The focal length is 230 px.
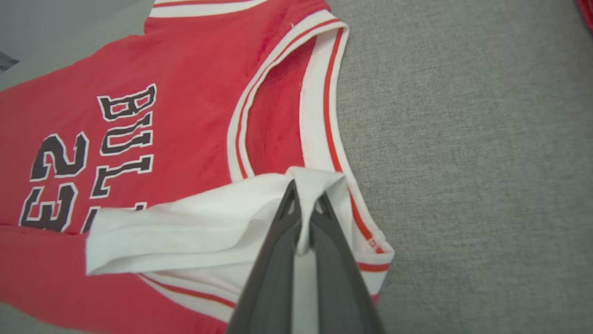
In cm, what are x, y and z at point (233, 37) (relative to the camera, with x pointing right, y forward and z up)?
(-4.7, 17.2, 9.8)

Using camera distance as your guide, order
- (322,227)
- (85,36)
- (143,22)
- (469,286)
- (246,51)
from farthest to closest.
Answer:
(85,36) → (143,22) → (246,51) → (469,286) → (322,227)

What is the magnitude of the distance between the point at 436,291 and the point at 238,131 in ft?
0.434

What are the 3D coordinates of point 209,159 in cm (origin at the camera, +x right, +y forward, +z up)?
(-5.4, 14.3, 0.4)

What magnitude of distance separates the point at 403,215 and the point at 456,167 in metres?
0.036

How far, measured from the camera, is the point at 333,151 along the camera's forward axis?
12.8cm

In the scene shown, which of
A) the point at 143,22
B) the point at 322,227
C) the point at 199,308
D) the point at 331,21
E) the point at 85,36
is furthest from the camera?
the point at 85,36

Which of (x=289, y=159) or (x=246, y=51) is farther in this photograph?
(x=246, y=51)

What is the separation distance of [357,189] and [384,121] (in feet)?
0.141

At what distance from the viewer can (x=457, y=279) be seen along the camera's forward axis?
0.326ft

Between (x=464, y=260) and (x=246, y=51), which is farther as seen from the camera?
(x=246, y=51)

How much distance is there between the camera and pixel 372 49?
14.6 centimetres

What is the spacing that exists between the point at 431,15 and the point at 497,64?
0.173 feet

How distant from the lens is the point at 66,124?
0.205 m

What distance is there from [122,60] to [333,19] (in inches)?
7.88

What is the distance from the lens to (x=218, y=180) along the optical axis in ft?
0.453

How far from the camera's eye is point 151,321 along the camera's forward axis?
12.2 centimetres

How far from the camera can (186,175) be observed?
5.68 inches

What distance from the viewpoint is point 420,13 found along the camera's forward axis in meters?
0.147

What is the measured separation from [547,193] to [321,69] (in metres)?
0.133

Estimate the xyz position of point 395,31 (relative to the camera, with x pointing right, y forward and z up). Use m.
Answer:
(0.066, 0.146, 0.088)

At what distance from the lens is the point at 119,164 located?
0.547ft

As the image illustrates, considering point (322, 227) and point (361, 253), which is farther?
point (361, 253)
